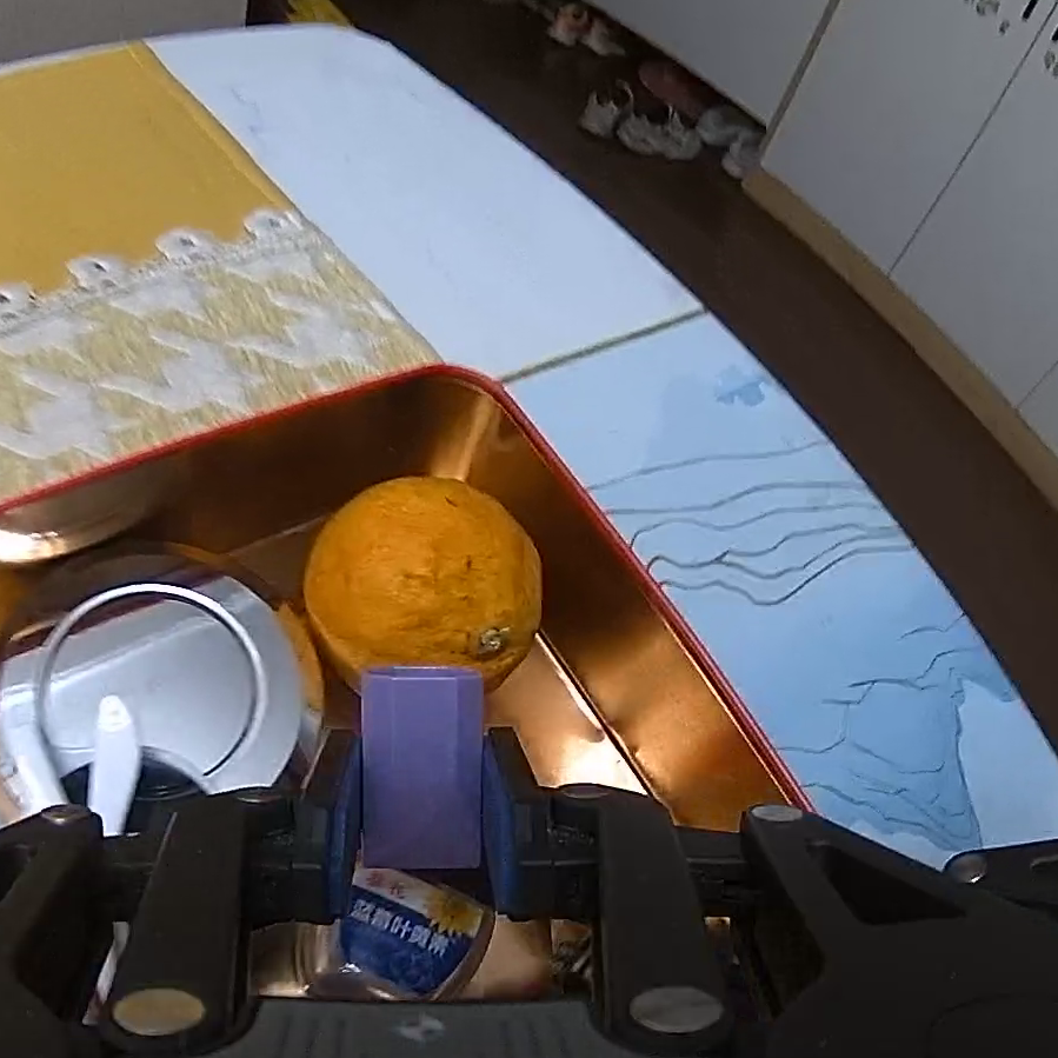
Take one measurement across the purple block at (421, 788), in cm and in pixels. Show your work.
Actual span ≈ 3.4 cm
Edge pixels: (421, 666), (421, 870)
Span in the image = 870 − 666 = 204 px
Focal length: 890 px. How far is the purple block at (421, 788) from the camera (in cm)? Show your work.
Distance = focal length × actual span ÷ span in the image = 890 × 3.4 ÷ 204 = 14.8 cm
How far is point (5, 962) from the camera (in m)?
0.062
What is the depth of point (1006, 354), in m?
1.488
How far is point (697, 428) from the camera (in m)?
0.309
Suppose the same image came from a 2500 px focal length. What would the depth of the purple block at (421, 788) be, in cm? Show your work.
Distance = focal length × actual span ÷ span in the image = 2500 × 3.4 ÷ 204 = 41.7 cm
